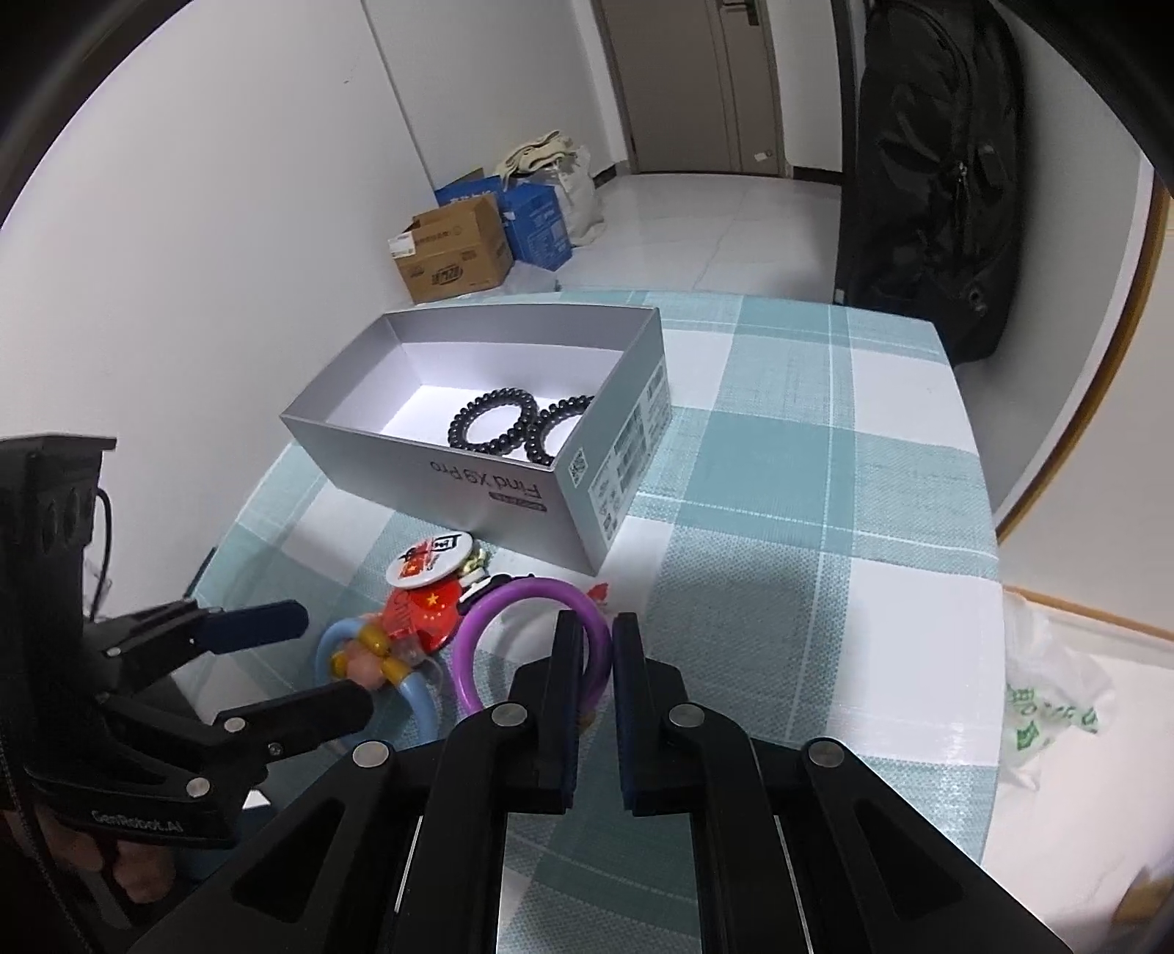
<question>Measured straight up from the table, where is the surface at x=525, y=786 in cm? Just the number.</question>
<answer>7.9</answer>
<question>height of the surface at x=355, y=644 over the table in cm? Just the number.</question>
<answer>3.2</answer>
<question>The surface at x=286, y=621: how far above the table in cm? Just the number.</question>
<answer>2.0</answer>
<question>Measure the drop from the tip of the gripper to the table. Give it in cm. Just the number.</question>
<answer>3.0</answer>
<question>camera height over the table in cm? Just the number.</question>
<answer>15.3</answer>
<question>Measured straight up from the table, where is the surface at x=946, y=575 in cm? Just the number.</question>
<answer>0.0</answer>
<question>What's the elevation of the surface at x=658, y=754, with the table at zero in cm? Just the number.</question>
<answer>7.0</answer>
